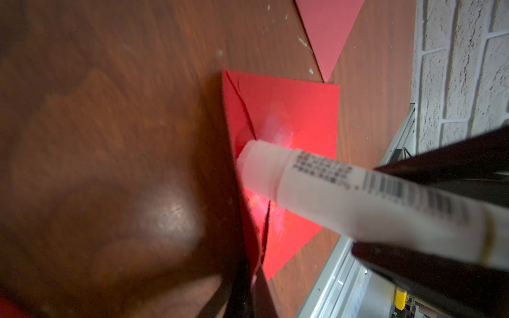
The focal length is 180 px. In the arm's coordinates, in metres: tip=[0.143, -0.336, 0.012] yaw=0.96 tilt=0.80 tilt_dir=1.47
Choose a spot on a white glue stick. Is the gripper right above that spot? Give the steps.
White glue stick: pixel (377, 194)
Spot straight below the gripper: (248, 260)
Offset right in the picture ≈ 0.011 m
Offset up in the picture ≈ 0.044 m
Picture right, in the arm's axes = (cos(yaw), sin(yaw)) = (cos(0.96), sin(0.96)) = (0.574, 0.819)
Picture up, in the arm's axes = (-sin(yaw), cos(yaw)) = (-0.819, 0.574)
Move = offset right × picture right + offset up × picture up = 0.011 × (0.574, 0.819) + 0.044 × (-0.819, 0.574) = (-0.030, 0.034) m
New position = tip + move = (0.143, -0.336) + (-0.030, 0.034) = (0.113, -0.302) m
Length of the move = √((-0.030)² + 0.034²) = 0.045 m
Lined up (within 0.02 m)? 0.045 ≥ 0.02, so no
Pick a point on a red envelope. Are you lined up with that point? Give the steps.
Red envelope: pixel (283, 111)
Spot straight below the gripper: (248, 260)
Offset right in the picture ≈ 0.024 m
Offset up in the picture ≈ 0.076 m
Picture right, in the arm's axes = (cos(yaw), sin(yaw)) = (cos(0.96), sin(0.96)) = (0.574, 0.819)
Picture up, in the arm's axes = (-sin(yaw), cos(yaw)) = (-0.819, 0.574)
Move = offset right × picture right + offset up × picture up = 0.024 × (0.574, 0.819) + 0.076 × (-0.819, 0.574) = (-0.048, 0.063) m
New position = tip + move = (0.143, -0.336) + (-0.048, 0.063) = (0.095, -0.273) m
Length of the move = √((-0.048)² + 0.063²) = 0.079 m
Lined up (within 0.02 m)? 0.079 ≥ 0.02, so no
